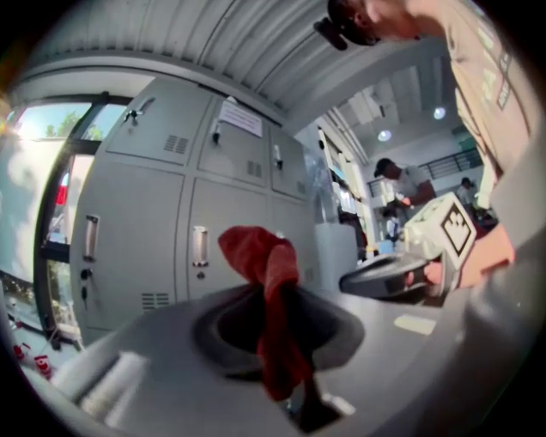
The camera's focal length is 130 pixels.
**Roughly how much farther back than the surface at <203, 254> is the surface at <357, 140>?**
385.3 cm.

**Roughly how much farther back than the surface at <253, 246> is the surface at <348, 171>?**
455.0 cm.

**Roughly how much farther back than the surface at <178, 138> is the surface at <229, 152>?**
11.6 cm.

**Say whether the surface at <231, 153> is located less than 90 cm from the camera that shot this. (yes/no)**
Yes.

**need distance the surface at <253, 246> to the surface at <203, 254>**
27.4 cm.

